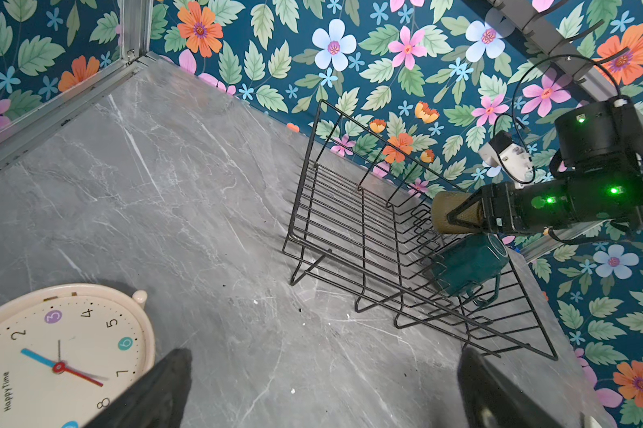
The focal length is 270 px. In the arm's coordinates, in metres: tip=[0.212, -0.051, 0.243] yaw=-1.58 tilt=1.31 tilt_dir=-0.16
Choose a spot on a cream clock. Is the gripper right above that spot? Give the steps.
Cream clock: pixel (36, 367)
Where the gripper would land: below the image
Offset right in the image: about -0.130 m
Offset up in the image: about 0.040 m
Image right, in the arm's axes = (cos(yaw), sin(yaw)) = (cos(-1.58), sin(-1.58)) = (-0.009, -1.000)
Image up, in the arm's axes = (-sin(yaw), cos(yaw)) = (1.000, -0.009)
Move = offset right * image right + offset up * image up = -0.130 * (-0.009, -1.000) + 0.040 * (1.000, -0.009) = (0.041, 0.130) m
New position = tip + move = (0.212, -0.051) + (0.041, 0.130) = (0.253, 0.079) m
Distance to move = sqrt(0.041^2 + 0.130^2) = 0.136 m
Lined up (within 0.02 m)? 0.136 >= 0.02, so no
